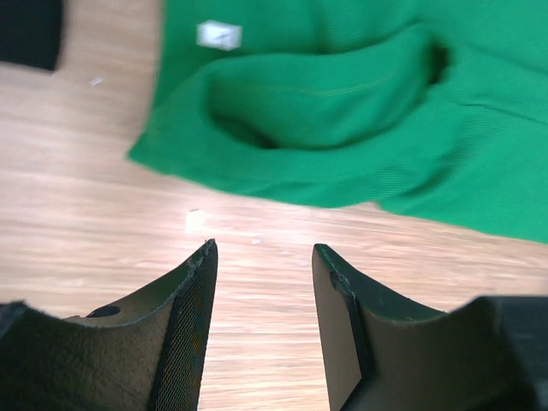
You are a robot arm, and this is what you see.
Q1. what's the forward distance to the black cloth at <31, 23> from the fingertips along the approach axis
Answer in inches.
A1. 3.4 inches

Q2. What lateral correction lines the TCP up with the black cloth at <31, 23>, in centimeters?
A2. 11.1 centimeters left

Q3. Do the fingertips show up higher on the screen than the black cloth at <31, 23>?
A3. no

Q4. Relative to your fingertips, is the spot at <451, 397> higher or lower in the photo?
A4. lower

